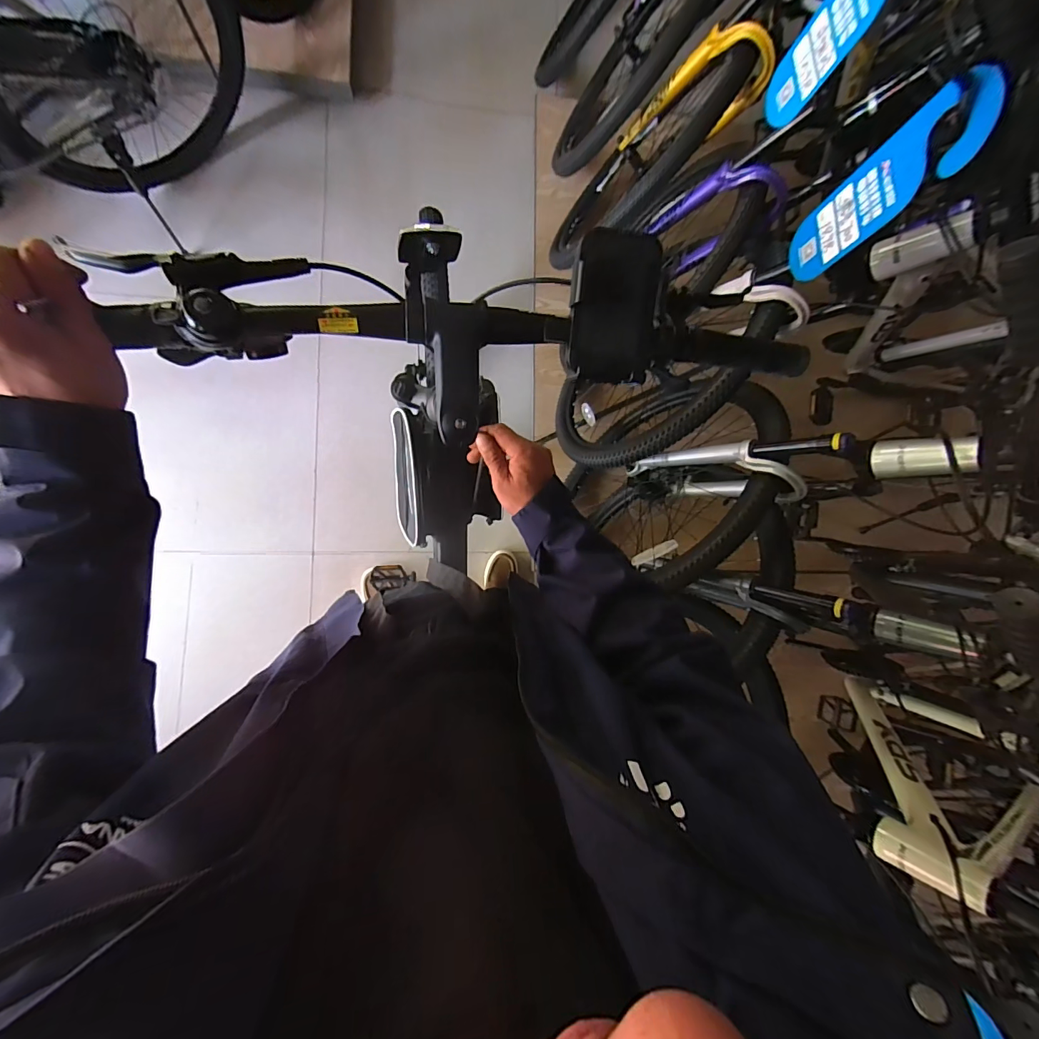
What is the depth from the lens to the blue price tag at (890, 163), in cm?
56.6
